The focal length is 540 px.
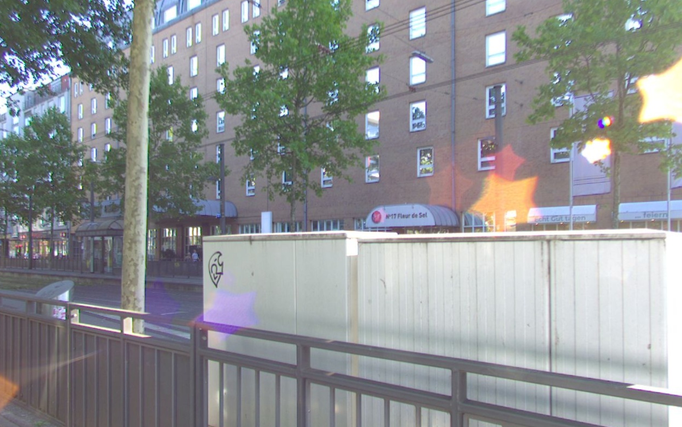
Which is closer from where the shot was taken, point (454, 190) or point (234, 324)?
point (234, 324)

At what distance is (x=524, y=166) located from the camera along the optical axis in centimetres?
2919

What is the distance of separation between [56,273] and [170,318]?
90.3 feet

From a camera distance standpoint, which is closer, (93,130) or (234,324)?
(234,324)

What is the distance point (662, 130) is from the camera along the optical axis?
11.7m

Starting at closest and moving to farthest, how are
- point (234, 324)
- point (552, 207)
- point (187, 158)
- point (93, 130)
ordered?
1. point (234, 324)
2. point (552, 207)
3. point (187, 158)
4. point (93, 130)

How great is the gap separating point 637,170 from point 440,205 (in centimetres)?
999

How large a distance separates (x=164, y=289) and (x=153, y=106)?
767 inches

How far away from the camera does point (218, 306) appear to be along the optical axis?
633 inches

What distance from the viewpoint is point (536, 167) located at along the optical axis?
2882 centimetres

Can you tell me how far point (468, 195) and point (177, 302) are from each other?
18.6 meters

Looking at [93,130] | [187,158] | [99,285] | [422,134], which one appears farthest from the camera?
[93,130]

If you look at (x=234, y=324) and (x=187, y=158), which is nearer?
(x=234, y=324)

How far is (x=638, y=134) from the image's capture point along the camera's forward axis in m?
11.9

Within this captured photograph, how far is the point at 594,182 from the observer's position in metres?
22.7

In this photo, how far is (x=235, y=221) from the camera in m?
43.7

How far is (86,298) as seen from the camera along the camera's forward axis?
18.9 m

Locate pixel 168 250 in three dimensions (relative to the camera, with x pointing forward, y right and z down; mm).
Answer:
(49971, -16318, 3341)

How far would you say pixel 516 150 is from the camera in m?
29.5

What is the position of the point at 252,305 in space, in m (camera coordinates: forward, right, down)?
(16.58, -2.75, 2.76)

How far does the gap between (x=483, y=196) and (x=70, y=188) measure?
28.2 metres

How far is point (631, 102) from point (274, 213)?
29106 mm

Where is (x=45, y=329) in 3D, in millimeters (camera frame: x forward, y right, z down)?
(9168, -5241, 2001)
